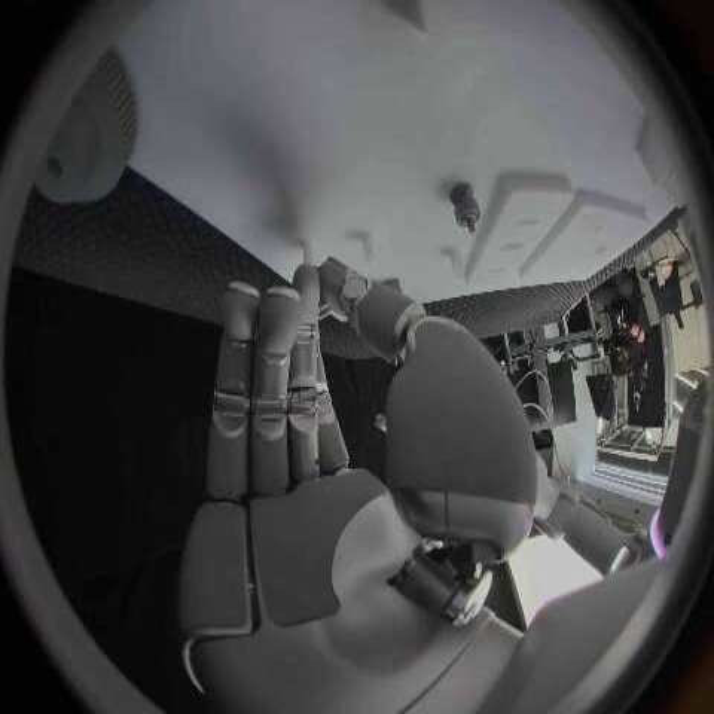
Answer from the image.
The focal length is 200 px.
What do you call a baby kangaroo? A joey
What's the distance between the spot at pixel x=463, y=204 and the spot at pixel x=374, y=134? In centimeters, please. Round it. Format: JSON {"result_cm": 5}
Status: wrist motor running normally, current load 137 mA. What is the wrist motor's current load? The wrist motor's current load is 137 mA.
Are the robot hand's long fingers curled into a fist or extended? Extended
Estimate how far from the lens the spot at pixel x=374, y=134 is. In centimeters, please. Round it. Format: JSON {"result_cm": 6}
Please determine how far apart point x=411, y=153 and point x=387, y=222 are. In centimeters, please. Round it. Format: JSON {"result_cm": 4}
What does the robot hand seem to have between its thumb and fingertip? Possibly a small, thin, pale piece; it's hard to tell
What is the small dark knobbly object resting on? The small dark object is on the pale, smooth surface.
